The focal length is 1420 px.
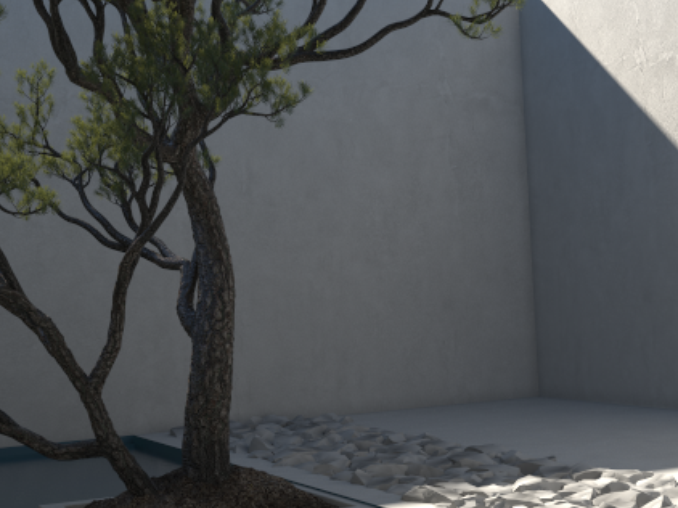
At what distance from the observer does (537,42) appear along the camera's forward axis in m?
9.06

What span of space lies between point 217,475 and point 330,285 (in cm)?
353

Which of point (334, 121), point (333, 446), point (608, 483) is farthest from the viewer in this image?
point (334, 121)

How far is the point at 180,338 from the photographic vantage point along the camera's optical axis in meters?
8.26

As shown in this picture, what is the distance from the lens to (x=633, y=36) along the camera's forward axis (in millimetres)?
8109

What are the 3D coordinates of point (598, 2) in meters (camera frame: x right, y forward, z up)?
(1.54, 8.42, 1.49)

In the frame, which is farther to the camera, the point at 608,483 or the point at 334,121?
the point at 334,121

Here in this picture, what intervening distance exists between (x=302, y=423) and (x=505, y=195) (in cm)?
222

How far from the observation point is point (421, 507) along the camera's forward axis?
4.99 m

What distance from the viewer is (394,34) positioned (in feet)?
29.2

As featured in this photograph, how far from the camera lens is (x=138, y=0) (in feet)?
15.8

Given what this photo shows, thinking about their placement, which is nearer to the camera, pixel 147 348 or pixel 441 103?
pixel 147 348

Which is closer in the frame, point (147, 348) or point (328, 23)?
point (147, 348)

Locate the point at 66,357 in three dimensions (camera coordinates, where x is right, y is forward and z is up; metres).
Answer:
(-0.96, 5.01, -0.37)

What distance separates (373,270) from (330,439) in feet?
6.00

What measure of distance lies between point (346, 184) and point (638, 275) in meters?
1.86

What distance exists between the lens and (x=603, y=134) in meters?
8.42

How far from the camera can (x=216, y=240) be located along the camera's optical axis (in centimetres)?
532

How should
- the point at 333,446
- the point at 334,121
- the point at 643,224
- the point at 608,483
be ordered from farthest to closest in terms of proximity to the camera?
1. the point at 334,121
2. the point at 643,224
3. the point at 333,446
4. the point at 608,483

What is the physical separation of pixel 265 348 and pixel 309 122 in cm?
139

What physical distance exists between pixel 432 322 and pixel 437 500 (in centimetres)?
389

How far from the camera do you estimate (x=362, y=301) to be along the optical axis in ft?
28.6

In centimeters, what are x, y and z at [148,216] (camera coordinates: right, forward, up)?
(-64, 482, 13)
